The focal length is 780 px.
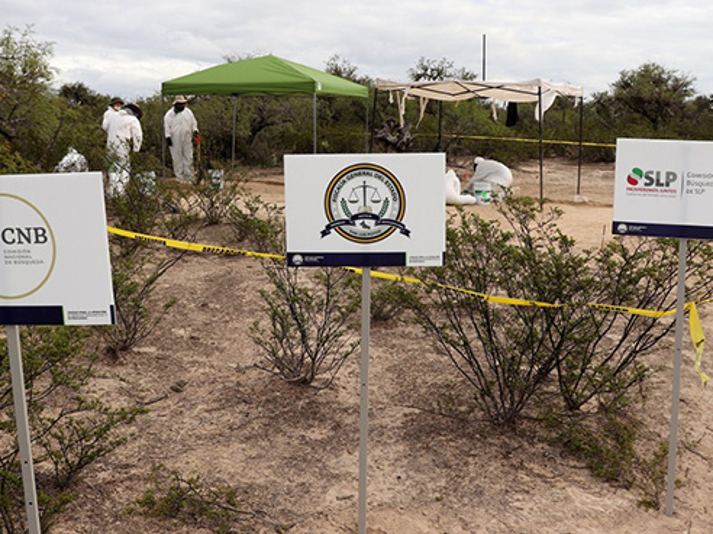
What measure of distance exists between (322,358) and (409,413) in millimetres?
665

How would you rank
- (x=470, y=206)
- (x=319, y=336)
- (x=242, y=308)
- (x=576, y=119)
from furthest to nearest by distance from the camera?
(x=576, y=119) → (x=470, y=206) → (x=242, y=308) → (x=319, y=336)

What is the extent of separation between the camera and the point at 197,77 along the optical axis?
42.4 ft

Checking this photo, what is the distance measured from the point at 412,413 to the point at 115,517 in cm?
175

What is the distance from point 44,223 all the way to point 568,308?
2.67 metres

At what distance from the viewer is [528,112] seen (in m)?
25.4

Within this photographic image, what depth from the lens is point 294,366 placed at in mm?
4721

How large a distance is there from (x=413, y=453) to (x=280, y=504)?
789 millimetres

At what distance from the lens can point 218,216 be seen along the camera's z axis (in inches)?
349

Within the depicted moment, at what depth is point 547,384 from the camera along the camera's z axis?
4781mm

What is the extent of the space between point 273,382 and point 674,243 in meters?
2.51

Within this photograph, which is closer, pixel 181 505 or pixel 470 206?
pixel 181 505

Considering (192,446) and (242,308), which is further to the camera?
(242,308)

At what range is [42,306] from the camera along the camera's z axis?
2.50 metres

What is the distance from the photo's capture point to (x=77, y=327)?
14.8ft

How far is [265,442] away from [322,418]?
416 millimetres

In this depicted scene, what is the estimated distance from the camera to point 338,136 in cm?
1800

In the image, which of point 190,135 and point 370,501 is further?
point 190,135

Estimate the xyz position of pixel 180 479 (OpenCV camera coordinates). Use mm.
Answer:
(-732, 885, 3228)

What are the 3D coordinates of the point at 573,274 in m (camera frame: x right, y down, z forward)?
(1.10, 0.04, 4.02)

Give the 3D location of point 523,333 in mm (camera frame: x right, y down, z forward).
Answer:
(882, 352, 4155)

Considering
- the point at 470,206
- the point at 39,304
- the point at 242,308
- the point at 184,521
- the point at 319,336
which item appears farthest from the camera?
the point at 470,206

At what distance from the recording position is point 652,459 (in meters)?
3.88
